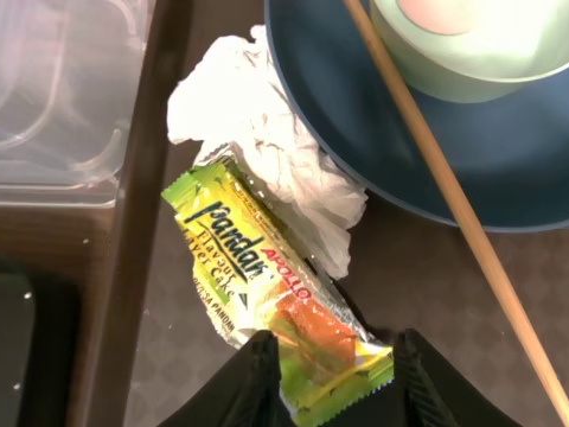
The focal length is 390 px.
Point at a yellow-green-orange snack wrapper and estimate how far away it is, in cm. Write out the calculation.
Location: (262, 291)
Edges: (173, 184), (355, 401)
Size in pixels = sqrt((355 - 173)**2 + (401 - 184)**2) = 283 px
Real size ~ 12.8 cm
Distance from the camera = focal length * real size / size in pixels = 390 * 12.8 / 283 = 17.6 cm
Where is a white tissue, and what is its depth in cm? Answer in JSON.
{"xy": [228, 102], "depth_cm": 18.2}
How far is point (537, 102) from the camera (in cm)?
21.4
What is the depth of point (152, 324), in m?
0.185
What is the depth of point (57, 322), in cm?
17.3
